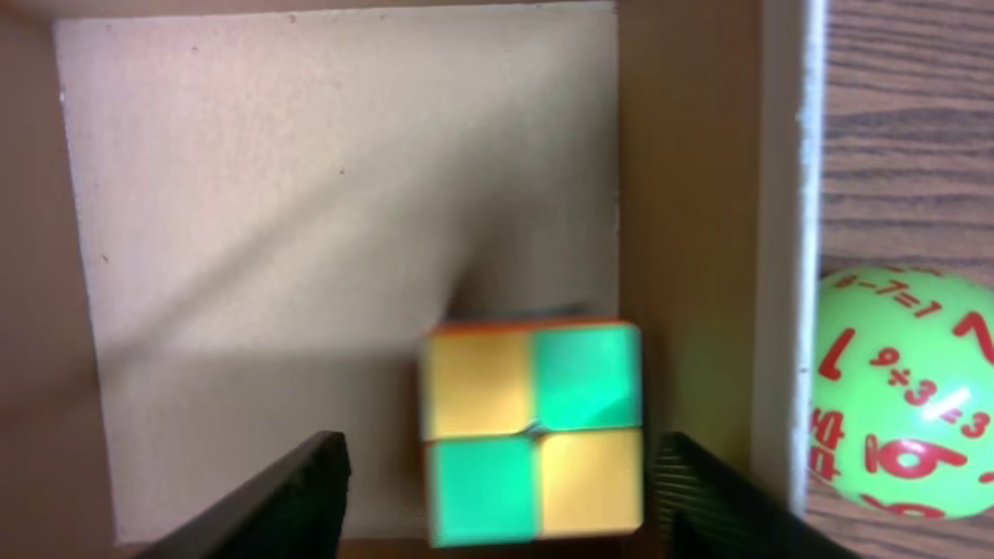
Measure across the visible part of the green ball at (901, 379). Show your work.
Real span ≈ 6.1 cm
Edge pixels: (901, 266), (901, 514)
Span in the image = 514 − 266 = 248 px
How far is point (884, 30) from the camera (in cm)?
15.9
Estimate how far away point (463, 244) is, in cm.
16.8
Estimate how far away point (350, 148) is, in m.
0.165
